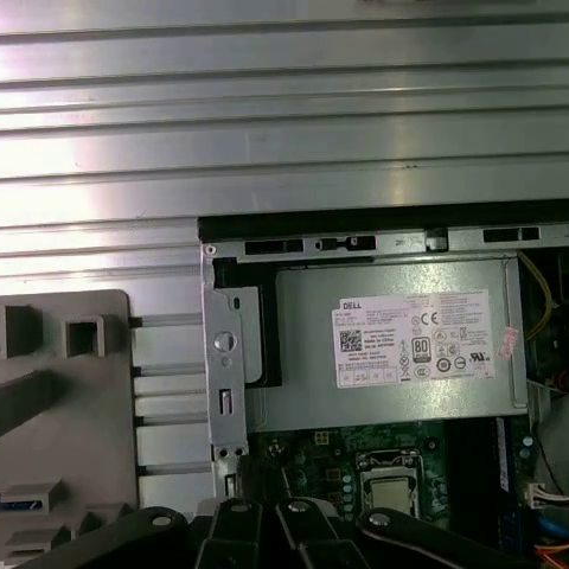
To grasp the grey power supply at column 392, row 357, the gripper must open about 77 millimetres.
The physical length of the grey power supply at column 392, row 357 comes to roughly 110 millimetres.
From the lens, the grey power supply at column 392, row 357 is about 225 millimetres away.
